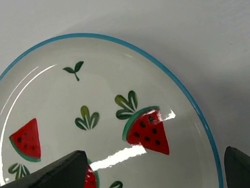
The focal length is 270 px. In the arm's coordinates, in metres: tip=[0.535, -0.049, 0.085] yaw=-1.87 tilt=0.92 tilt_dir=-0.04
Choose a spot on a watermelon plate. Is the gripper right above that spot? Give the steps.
Watermelon plate: pixel (109, 152)
Where the gripper would land: (171, 149)
Gap right in the image ≈ -0.047 m
Gap up in the image ≈ -0.003 m
Image right, in the arm's axes = (cos(yaw), sin(yaw)) = (cos(-1.87), sin(-1.87)) = (-0.295, -0.956)
Image up, in the arm's axes = (-sin(yaw), cos(yaw)) = (0.956, -0.295)
Move = gap right · image right + gap up · image up = -0.047 · (-0.295, -0.956) + (-0.003) · (0.956, -0.295) = (0.011, 0.046) m
Target = tip + move = (0.535, -0.049) + (0.011, 0.046) = (0.546, -0.003) m
Length of the move = √(0.011² + 0.046²) = 0.047 m
Lined up (within 0.02 m)? 0.047 ≥ 0.02, so no
